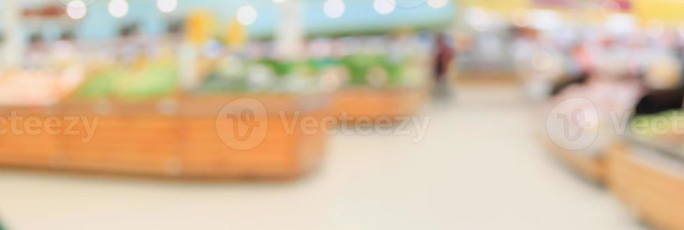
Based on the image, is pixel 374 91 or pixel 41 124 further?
pixel 374 91

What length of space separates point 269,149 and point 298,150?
252 millimetres

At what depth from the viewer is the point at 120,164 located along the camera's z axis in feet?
21.4

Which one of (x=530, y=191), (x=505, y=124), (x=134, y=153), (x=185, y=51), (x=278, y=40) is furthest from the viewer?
(x=278, y=40)

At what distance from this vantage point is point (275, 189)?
5803 millimetres

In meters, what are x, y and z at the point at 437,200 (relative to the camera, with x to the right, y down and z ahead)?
(0.75, 0.65, 5.10)

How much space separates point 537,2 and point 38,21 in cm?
1241

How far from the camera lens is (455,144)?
8040 mm

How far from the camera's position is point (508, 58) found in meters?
18.3

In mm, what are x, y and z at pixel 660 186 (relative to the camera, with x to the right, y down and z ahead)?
(1903, 431, 3752)

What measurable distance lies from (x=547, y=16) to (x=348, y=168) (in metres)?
15.3

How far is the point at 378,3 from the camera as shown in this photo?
19152 millimetres

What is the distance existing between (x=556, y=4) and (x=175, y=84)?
1129cm

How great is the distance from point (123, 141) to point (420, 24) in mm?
12910

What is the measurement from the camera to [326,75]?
1061 cm

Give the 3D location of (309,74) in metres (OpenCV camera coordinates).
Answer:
(-0.43, -0.60, 10.23)

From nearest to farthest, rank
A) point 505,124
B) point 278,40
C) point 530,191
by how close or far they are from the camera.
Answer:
point 530,191, point 505,124, point 278,40

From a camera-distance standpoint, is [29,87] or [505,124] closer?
[29,87]

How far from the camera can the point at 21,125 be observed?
7202 mm

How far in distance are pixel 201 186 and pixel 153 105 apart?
2.93ft

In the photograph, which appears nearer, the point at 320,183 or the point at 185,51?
the point at 320,183

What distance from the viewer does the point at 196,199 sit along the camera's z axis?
555 centimetres

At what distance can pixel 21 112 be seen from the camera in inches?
288
